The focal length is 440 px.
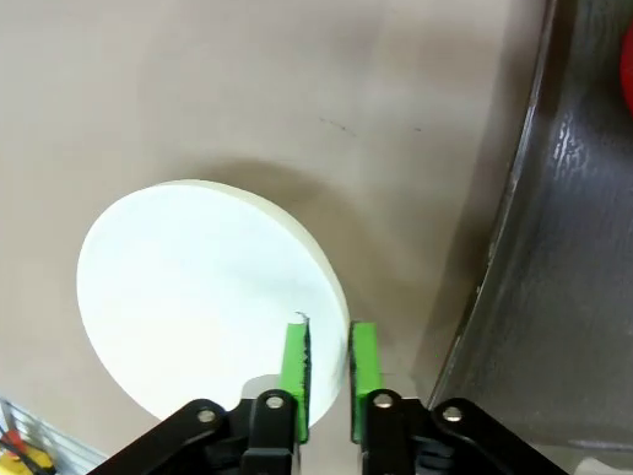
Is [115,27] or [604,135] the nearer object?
[604,135]

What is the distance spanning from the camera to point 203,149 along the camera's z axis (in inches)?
7.18

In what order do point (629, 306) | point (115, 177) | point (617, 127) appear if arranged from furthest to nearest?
point (115, 177) → point (629, 306) → point (617, 127)

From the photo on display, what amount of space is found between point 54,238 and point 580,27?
0.889 feet

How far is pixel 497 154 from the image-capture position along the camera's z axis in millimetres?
156

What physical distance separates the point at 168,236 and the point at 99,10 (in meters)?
0.117

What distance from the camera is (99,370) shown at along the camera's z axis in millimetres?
246

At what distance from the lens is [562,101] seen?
14.1cm

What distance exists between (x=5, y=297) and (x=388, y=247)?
0.834ft

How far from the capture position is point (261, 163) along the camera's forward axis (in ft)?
0.586

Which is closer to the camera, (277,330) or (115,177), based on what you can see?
(277,330)

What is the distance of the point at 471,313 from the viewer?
0.498 ft

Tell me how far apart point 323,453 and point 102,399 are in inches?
5.85

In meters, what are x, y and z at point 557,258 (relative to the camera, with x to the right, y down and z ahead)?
(0.097, 0.009, 0.162)

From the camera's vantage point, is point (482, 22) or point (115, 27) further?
point (115, 27)

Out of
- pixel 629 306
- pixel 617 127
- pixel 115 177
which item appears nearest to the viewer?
pixel 617 127

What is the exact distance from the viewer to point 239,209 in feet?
0.458

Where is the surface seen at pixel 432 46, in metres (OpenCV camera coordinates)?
(0.042, -0.070, 0.149)

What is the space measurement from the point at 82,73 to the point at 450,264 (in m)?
0.189

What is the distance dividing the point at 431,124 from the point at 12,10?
0.739 feet

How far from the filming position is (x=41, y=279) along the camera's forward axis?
234 mm

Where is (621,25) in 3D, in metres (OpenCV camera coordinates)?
(0.114, -0.079, 0.125)

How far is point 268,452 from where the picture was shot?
82 millimetres
